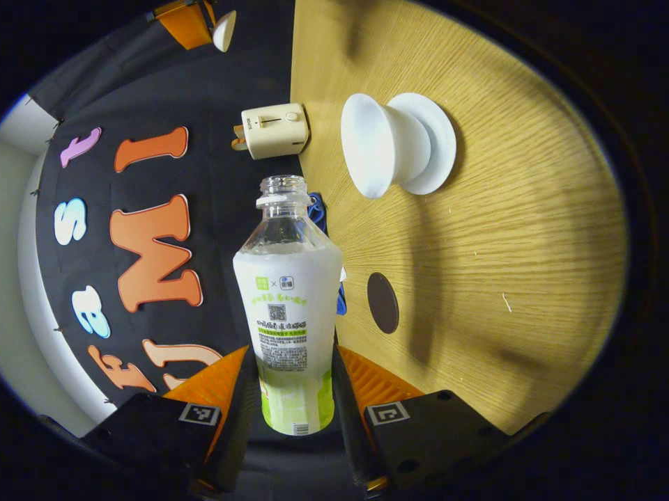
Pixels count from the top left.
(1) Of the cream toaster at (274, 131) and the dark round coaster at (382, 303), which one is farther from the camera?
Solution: the cream toaster
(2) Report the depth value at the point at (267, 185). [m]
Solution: 0.105 metres
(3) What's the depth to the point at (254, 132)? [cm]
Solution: 40.6 centimetres
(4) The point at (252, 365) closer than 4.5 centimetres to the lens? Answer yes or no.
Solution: no
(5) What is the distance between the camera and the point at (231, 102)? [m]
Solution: 0.439 metres
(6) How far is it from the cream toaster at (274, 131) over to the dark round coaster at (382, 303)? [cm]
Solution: 44.6 centimetres
